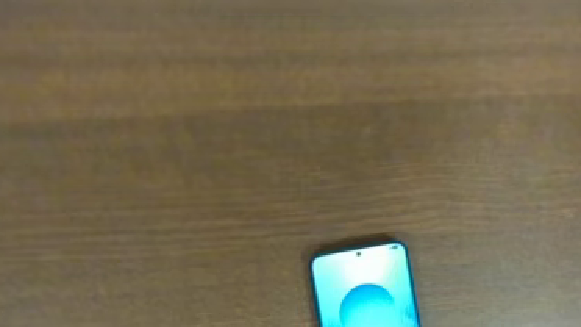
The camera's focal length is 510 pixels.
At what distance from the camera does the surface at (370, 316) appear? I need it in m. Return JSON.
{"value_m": 0.371}
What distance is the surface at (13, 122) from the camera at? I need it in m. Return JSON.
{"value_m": 0.376}
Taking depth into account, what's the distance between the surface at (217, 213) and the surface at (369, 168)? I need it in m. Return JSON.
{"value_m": 0.122}
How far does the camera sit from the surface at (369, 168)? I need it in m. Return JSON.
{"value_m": 0.397}
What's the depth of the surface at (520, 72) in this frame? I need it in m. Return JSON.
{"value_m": 0.422}
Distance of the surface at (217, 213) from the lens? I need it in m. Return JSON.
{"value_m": 0.380}
